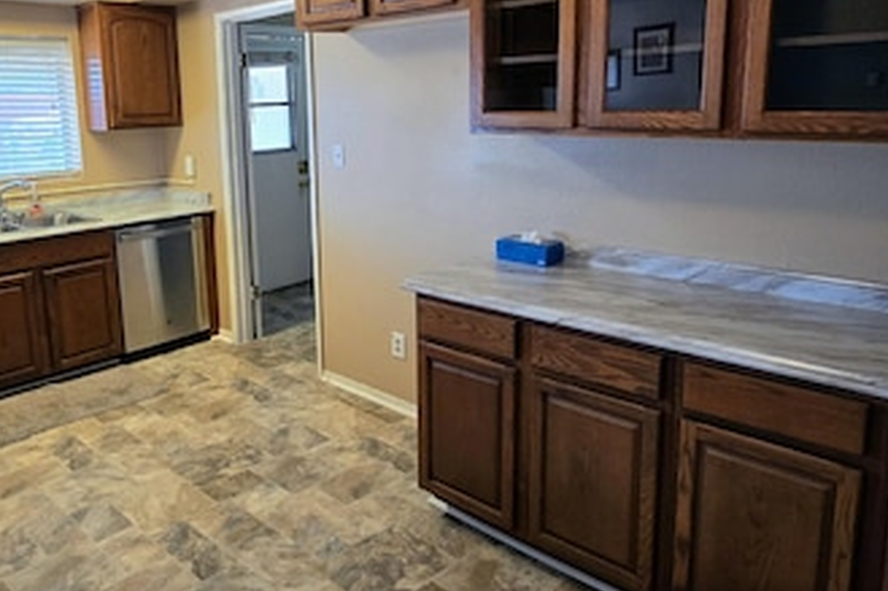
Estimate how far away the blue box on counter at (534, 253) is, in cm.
263.1
